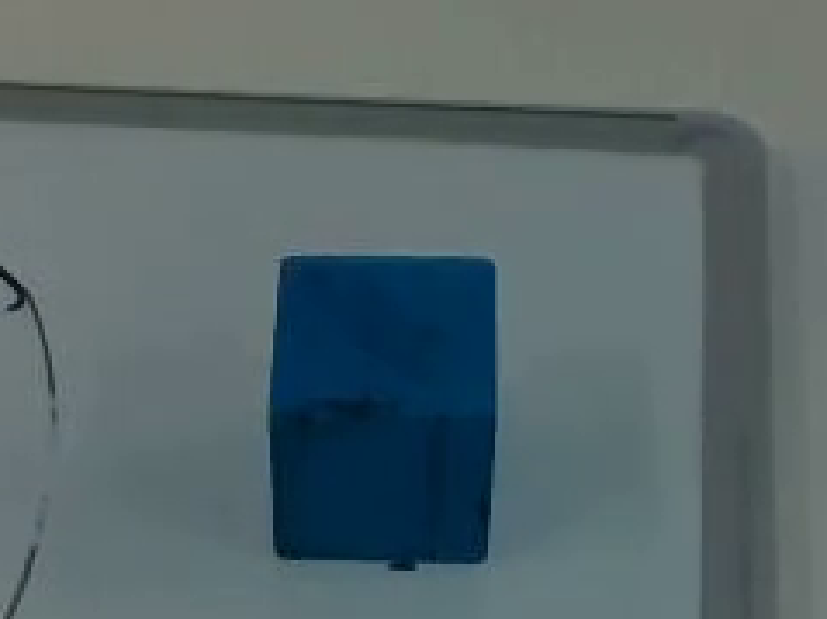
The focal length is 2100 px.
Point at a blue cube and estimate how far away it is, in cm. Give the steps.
Pixel: (385, 406)
Opposite edges: (382, 257), (382, 561)
Size in the image = 561 - 257 = 304 px
Real size ≈ 6.9 cm
Depth = focal length * real size / size in the image = 2100 * 6.9 / 304 = 47.7 cm
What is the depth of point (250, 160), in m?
0.580
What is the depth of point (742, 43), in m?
0.616
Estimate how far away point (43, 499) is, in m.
0.498
